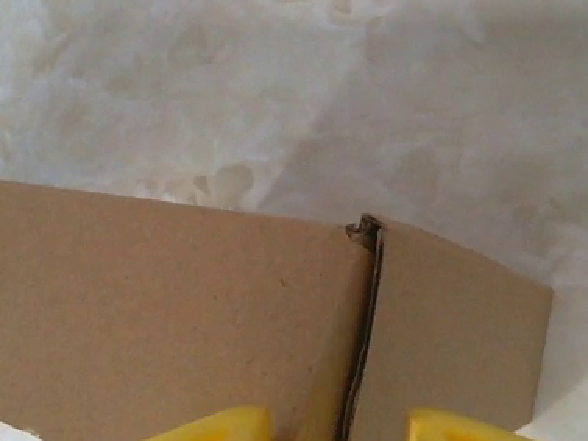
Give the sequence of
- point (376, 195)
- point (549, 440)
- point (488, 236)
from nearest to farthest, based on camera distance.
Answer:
point (549, 440), point (488, 236), point (376, 195)

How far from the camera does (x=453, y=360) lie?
0.14 metres

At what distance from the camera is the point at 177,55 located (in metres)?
0.36

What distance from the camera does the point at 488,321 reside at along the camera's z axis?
0.17 meters

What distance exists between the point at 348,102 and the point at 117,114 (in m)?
0.16

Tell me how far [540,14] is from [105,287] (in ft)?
0.67

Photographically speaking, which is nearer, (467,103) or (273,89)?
(467,103)

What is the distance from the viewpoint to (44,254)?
149 millimetres

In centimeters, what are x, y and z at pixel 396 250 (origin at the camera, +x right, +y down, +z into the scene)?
(1.9, 0.5, 11.1)

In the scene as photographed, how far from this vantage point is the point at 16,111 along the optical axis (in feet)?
1.42

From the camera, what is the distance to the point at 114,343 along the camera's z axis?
12.7cm

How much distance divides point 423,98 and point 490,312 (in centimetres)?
12.8

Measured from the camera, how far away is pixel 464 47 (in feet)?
0.85

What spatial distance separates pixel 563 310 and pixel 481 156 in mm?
69

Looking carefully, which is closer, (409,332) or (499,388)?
(409,332)

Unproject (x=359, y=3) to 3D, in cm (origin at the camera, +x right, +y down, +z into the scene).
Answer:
(3.2, -10.5, 29.2)

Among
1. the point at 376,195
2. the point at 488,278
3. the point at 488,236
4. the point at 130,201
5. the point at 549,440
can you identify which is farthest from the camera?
the point at 376,195

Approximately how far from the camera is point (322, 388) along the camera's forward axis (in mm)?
101

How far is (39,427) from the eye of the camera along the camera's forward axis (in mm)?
130

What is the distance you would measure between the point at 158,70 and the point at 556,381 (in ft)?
0.88

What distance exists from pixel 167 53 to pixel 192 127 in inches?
2.11

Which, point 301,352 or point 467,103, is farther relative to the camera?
point 467,103

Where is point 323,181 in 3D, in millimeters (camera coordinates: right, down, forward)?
(14, -18, 287)
